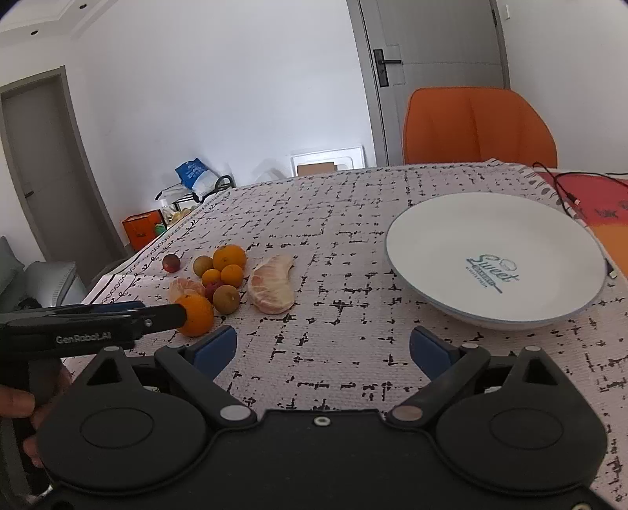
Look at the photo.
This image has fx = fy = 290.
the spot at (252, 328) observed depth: 24 cm
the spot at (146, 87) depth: 165 cm
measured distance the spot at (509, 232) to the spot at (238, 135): 189 cm
